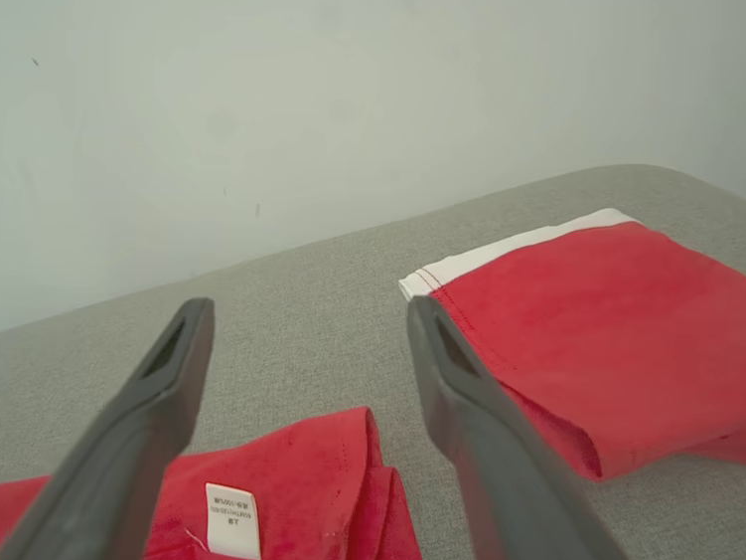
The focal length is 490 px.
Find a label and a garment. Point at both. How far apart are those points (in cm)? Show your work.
Label: pixel (231, 502), depth ≈ 21.5 cm
Garment: pixel (651, 356), depth ≈ 21.4 cm
Offset across the image ≈ 19.7 cm
Depth offset = 21.5 - 21.4 = 0.1 cm
Straight-line distance = √(offset across the image² + depth offset²) = √(19.7² + 0.1²) = 19.7 cm
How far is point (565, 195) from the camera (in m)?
0.460
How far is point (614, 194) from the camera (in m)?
0.443
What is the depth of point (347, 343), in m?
0.328
